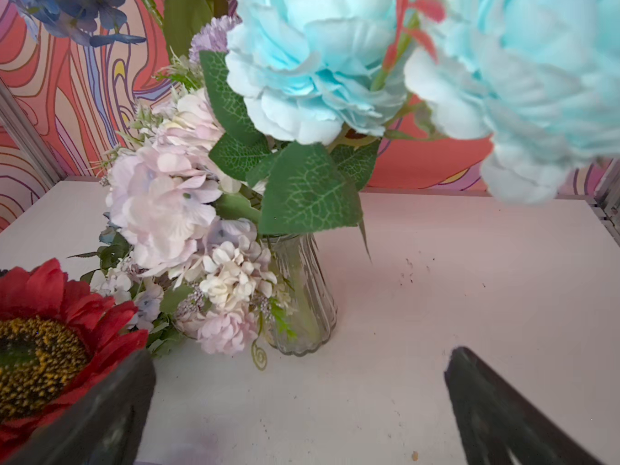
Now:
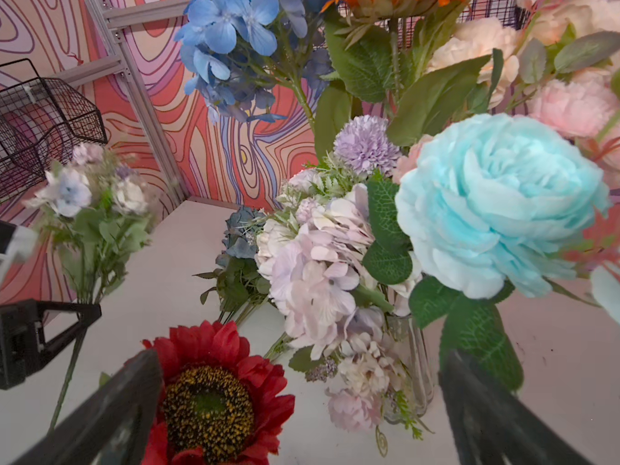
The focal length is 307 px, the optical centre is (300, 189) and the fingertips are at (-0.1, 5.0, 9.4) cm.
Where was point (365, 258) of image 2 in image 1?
[212, 151]
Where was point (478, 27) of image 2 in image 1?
out of view
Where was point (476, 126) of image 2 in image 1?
out of view
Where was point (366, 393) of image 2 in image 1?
[232, 305]
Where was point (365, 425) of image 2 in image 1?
[236, 341]
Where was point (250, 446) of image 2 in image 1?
[67, 393]
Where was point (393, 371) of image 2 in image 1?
[261, 276]
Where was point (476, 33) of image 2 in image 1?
out of view
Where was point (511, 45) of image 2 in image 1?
out of view
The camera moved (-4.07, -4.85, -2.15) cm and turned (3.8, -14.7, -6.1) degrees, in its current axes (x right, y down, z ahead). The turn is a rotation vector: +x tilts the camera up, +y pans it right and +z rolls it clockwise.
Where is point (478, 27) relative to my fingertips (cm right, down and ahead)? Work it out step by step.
Match in image 1: out of view, so can't triangulate
Depth by eye ≈ 23.2 cm
Right of the camera ≈ 13.6 cm
Down from the camera ≈ -11.5 cm
Offset = (right, down, depth) - fingertips = (13.6, -11.5, 23.2) - (-0.1, 5.0, 9.4) = (13.7, -16.5, 13.8) cm
Between the fingers? no
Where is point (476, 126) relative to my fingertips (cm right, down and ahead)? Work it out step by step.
Match in image 1: out of view, so can't triangulate
Depth by eye ≈ 13.2 cm
Right of the camera = (x - centre x) × depth / focal length = (476 - 300) × 13.2 / 307 = 7.6 cm
Down from the camera = (y - centre y) × depth / focal length = (126 - 189) × 13.2 / 307 = -2.7 cm
Offset = (right, down, depth) - fingertips = (7.6, -2.7, 13.2) - (-0.1, 5.0, 9.4) = (7.7, -7.7, 3.8) cm
Between the fingers? no
